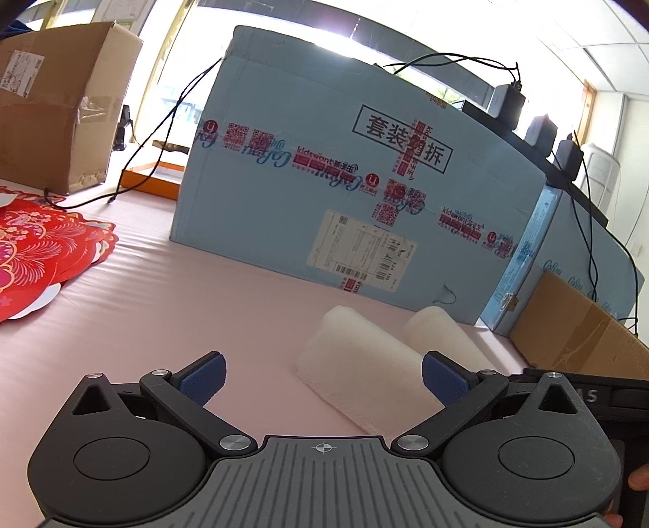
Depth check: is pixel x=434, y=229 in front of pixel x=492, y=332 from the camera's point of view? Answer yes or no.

yes

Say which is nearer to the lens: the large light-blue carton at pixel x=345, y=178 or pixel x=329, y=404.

pixel x=329, y=404

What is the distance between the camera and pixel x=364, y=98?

0.307 meters

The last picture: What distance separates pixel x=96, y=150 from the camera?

0.379 meters

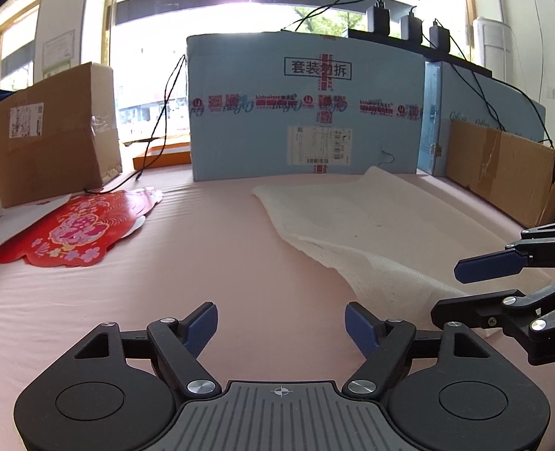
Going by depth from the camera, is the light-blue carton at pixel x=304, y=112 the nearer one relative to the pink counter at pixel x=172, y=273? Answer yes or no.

no

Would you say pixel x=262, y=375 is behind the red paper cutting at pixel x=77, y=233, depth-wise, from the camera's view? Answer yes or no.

no

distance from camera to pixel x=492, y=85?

0.470 meters

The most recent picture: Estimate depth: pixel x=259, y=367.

0.146 meters

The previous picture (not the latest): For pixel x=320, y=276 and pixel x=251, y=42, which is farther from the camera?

pixel x=320, y=276

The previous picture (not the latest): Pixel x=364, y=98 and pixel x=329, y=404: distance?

0.323 meters

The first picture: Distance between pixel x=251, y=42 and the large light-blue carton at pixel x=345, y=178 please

0.205 meters

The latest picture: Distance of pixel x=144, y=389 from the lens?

0.052 meters

